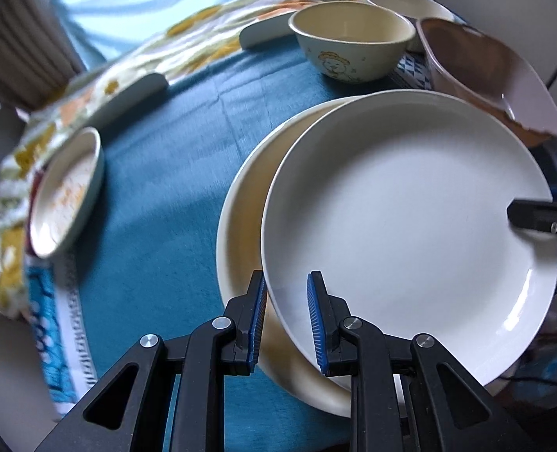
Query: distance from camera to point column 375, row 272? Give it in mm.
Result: 130 mm
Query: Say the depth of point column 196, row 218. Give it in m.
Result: 0.193 m
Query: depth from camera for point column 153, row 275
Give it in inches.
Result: 7.3 in
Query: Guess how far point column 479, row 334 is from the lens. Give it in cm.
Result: 8.7 cm
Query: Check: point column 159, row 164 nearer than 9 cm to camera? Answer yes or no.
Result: no
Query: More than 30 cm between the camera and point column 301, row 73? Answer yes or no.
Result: no
